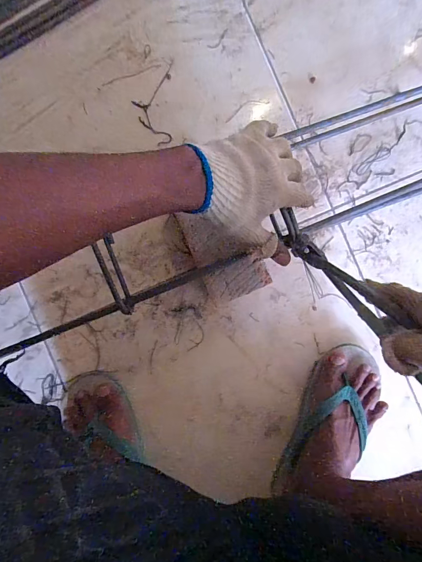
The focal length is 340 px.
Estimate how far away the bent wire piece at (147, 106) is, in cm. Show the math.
Edges: (170, 60), (170, 143)
Actual size ≈ 13.4 cm
Size in pixels = 143 - 60 = 83 px
Distance from the camera = focal length · actual size / size in pixels = 340 · 13.4 / 83 = 54.9 cm
